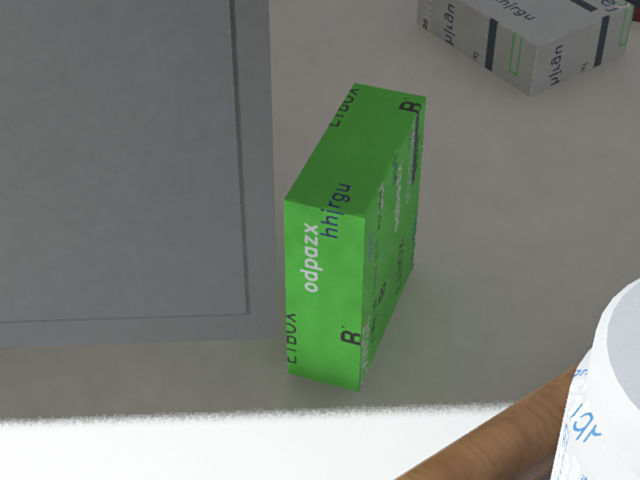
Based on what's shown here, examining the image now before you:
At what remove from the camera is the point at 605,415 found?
0.228m

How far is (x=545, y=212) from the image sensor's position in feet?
1.641

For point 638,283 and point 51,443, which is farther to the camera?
point 51,443

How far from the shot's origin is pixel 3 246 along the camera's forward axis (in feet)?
1.001

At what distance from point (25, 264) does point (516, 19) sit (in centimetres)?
33.4

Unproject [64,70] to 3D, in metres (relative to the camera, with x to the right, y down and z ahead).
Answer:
(-0.060, -0.040, 0.271)

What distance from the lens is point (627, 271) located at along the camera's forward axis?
47.1 centimetres

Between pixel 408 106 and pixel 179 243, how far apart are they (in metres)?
0.135

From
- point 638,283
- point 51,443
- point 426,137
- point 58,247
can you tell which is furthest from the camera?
point 426,137

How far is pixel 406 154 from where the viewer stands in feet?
1.336

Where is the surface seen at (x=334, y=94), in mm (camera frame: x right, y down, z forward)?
(7, -72, 570)

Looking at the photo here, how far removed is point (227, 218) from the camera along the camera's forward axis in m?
0.303

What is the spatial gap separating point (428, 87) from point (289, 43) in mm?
82

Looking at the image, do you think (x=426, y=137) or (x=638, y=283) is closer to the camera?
(x=638, y=283)

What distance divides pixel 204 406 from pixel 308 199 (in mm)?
93

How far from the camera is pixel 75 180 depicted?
292 millimetres

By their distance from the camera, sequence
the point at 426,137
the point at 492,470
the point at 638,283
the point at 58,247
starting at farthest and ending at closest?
the point at 426,137, the point at 492,470, the point at 58,247, the point at 638,283

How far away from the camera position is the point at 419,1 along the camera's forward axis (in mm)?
612

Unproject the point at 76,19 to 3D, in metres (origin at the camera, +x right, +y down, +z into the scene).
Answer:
(-0.056, -0.050, 0.262)

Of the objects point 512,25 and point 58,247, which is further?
point 512,25

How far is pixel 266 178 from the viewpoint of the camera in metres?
0.295

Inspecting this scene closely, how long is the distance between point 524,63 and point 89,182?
0.320 meters

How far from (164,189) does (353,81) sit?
297 mm
